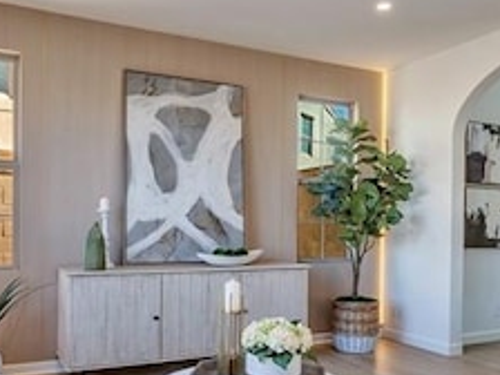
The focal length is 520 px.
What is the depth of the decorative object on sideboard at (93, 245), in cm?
372.9
